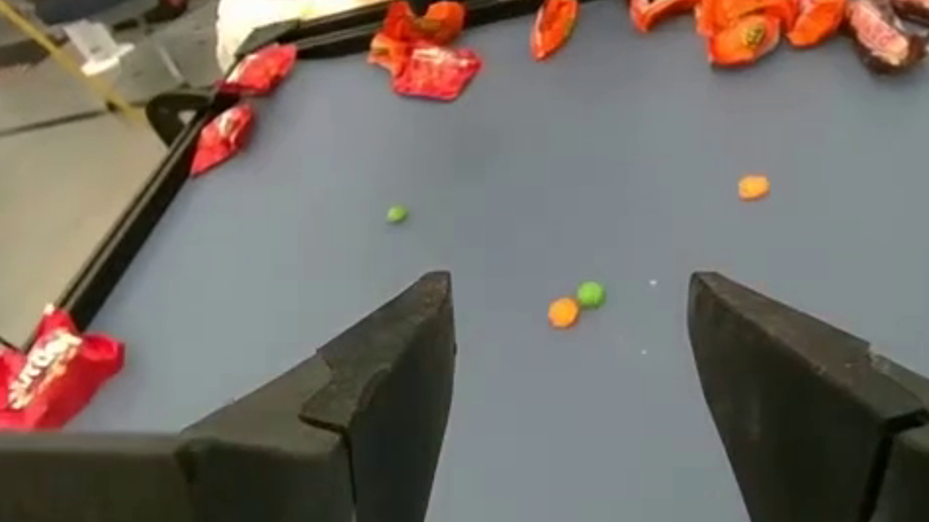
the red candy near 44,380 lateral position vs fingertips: Left by 29.2 cm
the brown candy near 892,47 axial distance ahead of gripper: 31.1 cm
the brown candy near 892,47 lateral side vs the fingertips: Right
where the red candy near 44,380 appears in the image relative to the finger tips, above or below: Below
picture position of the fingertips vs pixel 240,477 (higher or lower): Higher
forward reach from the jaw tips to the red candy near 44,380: 21.3 cm
